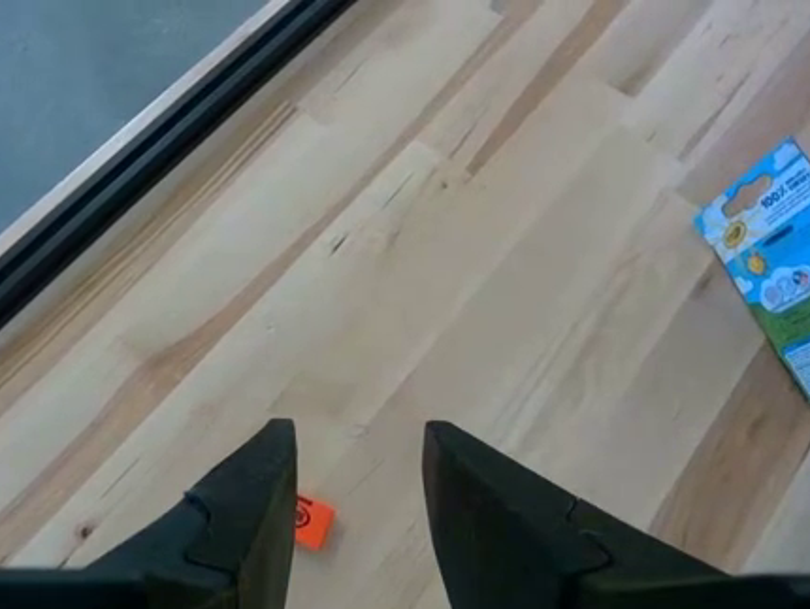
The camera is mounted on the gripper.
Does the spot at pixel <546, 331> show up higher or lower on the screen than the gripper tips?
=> higher
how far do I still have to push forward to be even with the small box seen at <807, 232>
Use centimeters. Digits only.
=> 19.9
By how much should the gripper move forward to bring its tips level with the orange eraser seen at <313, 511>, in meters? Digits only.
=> 0.155
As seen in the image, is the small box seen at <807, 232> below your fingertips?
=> no
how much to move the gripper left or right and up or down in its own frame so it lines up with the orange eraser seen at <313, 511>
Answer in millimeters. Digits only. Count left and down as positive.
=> [12, 122]
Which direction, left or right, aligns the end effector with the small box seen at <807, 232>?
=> right
